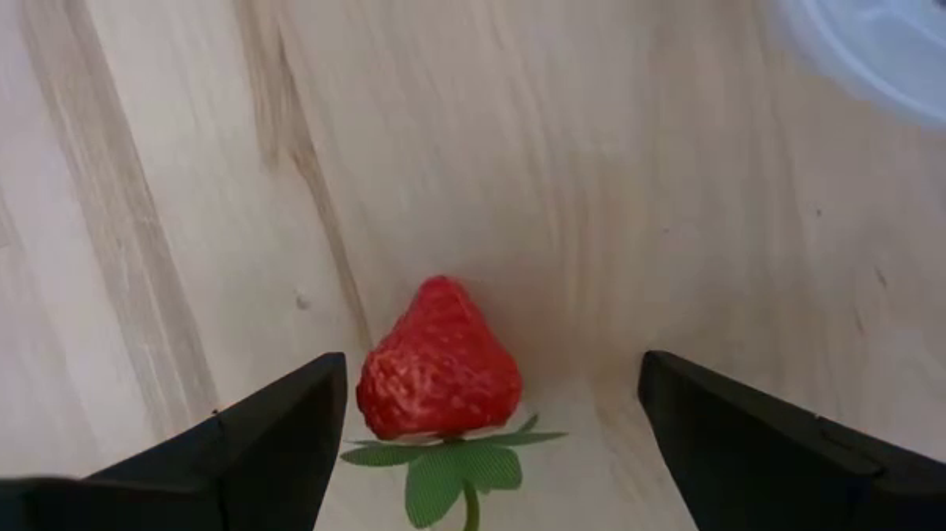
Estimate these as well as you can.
> Do we move right or left to line up with the red strawberry?
left
> camera to the red strawberry distance pls
Report lengths in cm.
9.2 centimetres
